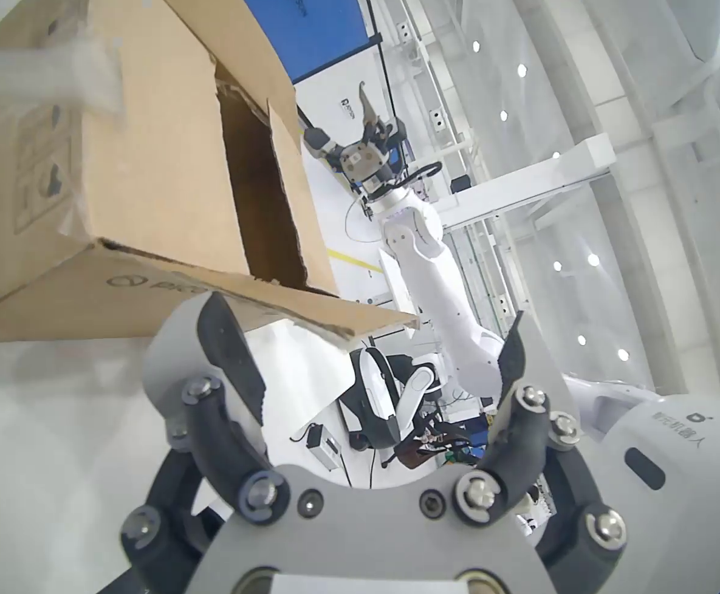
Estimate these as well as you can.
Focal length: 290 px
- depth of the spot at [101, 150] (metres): 0.14
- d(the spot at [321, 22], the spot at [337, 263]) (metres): 2.11
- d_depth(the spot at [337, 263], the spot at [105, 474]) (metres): 2.99
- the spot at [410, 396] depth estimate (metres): 2.04
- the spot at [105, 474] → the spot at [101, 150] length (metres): 0.25
